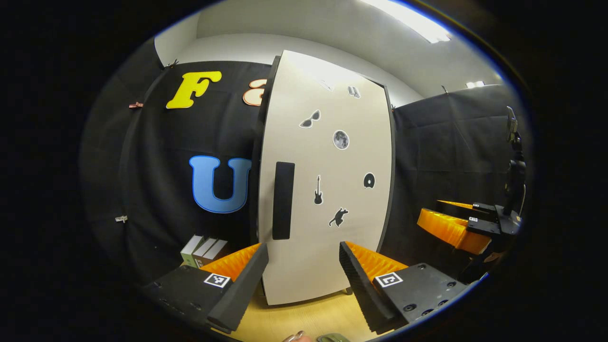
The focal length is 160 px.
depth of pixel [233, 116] 26.6in
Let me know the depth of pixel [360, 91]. 14.6in
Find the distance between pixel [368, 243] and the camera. 14.9in
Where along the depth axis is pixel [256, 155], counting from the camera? 11.6in
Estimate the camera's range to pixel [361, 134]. 14.4in
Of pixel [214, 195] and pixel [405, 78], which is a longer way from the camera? pixel [405, 78]
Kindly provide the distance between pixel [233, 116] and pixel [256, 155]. 21.6in
